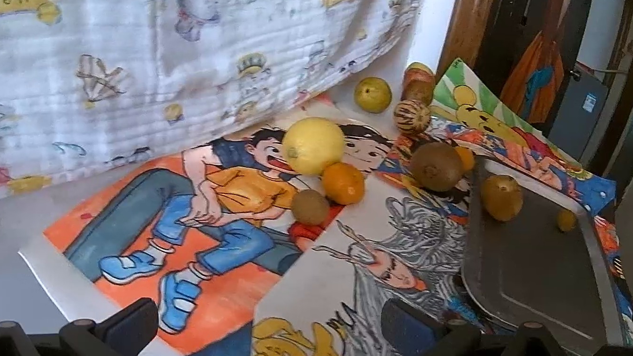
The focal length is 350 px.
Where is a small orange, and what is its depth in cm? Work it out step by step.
Location: (343, 188)
Edges: (322, 183), (364, 183)
Apparent size = 364 − 322 = 42 px
True size ≈ 3.7 cm
Distance from the camera = focal length × true size ÷ apparent size = 350 × 3.7 ÷ 42 = 30.8 cm
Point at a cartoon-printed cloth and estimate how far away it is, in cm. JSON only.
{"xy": [71, 32], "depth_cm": 15.1}
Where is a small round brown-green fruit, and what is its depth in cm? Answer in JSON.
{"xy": [435, 166], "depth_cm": 31.9}
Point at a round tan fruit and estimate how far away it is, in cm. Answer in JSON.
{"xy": [501, 192], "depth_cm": 30.6}
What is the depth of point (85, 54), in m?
0.165
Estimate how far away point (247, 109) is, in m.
0.308
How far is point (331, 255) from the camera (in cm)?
24.5
